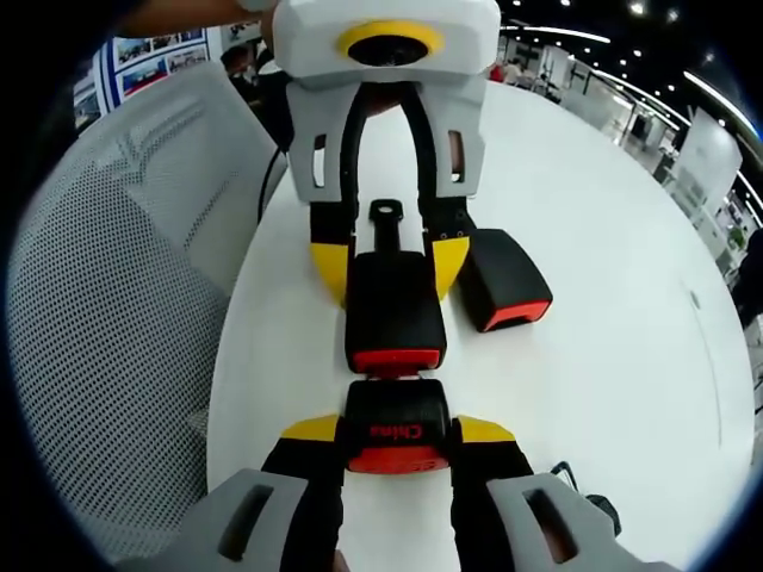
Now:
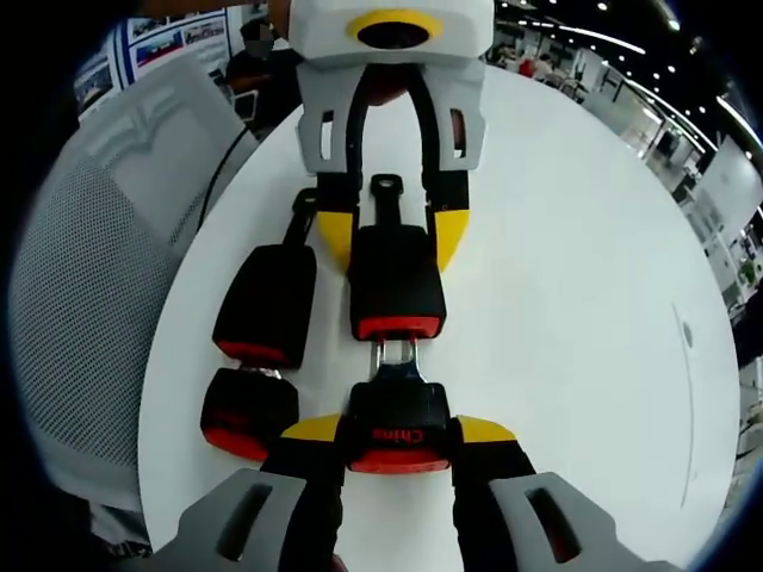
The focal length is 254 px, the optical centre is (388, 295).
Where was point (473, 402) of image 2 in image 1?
[570, 370]
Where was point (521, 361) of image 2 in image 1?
[591, 333]
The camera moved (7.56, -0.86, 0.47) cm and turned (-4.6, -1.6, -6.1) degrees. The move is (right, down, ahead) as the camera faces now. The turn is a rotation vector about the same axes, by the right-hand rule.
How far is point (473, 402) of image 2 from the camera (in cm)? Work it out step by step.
Same point in image 1: (570, 370)
Lens distortion: too large to triangulate
Depth by eye ≈ 13.6 cm
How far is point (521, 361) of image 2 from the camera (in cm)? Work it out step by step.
Same point in image 1: (591, 333)
Lens distortion: too large to triangulate
Depth by eye ≈ 14.8 cm
